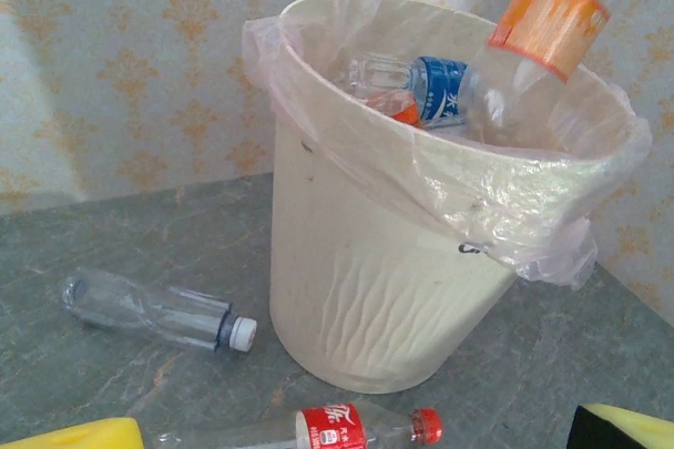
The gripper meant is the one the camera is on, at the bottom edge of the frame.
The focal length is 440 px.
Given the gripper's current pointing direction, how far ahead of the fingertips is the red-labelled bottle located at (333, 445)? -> 17.9 centimetres.
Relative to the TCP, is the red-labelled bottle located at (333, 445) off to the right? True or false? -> False.
